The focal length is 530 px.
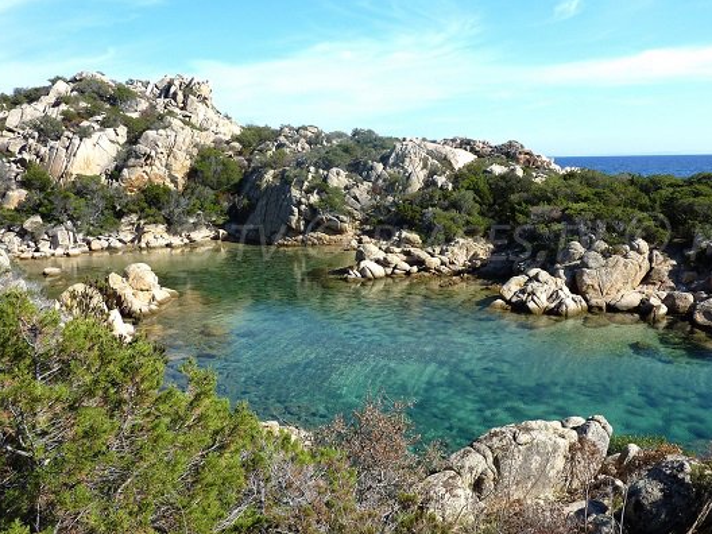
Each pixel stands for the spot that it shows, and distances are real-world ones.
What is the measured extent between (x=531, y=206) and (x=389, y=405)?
3041cm

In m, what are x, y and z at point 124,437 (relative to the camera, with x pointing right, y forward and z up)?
(-2.68, 6.16, -1.98)

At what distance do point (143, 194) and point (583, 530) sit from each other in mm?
55718

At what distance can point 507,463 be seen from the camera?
11605 mm

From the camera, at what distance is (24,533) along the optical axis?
191 inches

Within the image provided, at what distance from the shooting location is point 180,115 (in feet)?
240

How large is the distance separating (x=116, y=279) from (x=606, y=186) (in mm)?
39639

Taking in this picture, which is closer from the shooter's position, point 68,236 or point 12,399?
point 12,399

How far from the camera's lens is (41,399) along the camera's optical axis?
559 centimetres

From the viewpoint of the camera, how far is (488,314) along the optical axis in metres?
28.5

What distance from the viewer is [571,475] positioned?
11955 millimetres

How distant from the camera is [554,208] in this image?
40.3 meters

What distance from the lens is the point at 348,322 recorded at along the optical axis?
2767 cm

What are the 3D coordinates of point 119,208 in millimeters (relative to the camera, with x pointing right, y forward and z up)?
(-24331, 54737, 6038)

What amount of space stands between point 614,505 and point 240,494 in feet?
21.7

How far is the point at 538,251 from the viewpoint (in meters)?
38.0

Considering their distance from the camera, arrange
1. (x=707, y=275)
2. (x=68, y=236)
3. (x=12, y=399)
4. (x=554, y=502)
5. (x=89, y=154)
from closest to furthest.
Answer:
(x=12, y=399) → (x=554, y=502) → (x=707, y=275) → (x=68, y=236) → (x=89, y=154)

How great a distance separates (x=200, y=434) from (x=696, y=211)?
38.5 meters

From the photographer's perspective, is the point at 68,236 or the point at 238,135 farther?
the point at 238,135

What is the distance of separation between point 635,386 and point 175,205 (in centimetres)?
4811

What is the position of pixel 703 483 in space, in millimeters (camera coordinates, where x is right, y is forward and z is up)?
(5722, 8563, -3565)

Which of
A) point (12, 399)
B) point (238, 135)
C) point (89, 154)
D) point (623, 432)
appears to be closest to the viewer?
point (12, 399)

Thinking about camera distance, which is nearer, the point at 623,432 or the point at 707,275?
the point at 623,432
